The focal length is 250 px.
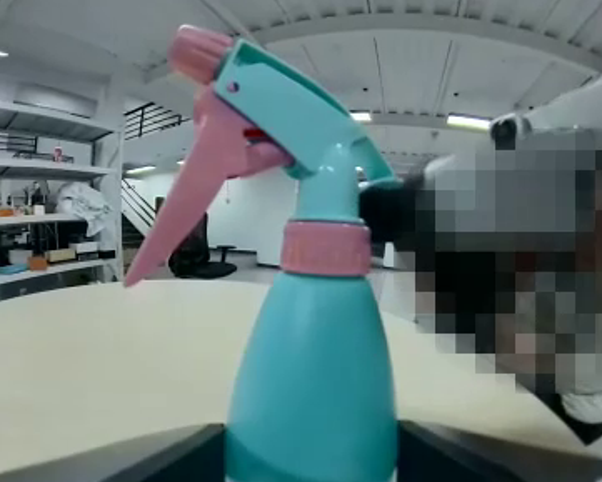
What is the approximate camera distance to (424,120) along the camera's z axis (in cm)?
362.2

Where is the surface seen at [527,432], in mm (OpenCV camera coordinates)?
(220, 168, 142)

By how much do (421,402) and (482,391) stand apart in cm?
9.0

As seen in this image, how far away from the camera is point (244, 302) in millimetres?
510

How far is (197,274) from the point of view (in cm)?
220.9

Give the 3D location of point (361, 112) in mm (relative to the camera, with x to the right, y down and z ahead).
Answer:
(750, -1677, 3168)

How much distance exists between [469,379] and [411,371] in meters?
0.08

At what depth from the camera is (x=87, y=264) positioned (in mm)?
1847

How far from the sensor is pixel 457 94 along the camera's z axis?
112.84 inches

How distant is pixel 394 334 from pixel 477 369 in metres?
0.15

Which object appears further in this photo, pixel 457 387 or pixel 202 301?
pixel 202 301

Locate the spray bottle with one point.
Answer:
(309, 409)

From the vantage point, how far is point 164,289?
571 millimetres

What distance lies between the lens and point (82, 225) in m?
1.88

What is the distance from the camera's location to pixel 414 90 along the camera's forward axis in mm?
3041

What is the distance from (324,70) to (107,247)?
3062mm
